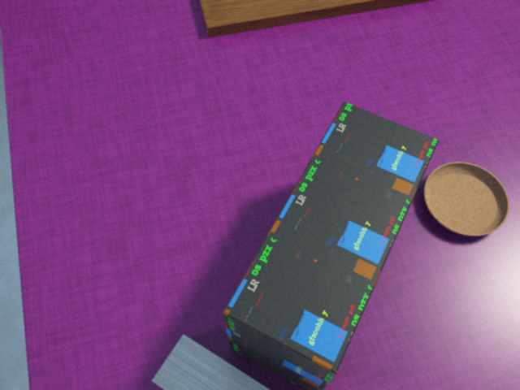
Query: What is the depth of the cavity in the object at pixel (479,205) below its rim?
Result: ~0.7 centimetres
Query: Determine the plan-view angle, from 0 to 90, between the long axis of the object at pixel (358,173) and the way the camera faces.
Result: ~28 degrees
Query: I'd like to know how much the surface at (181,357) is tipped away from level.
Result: ~0 degrees
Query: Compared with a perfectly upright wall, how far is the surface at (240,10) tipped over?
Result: ~90 degrees
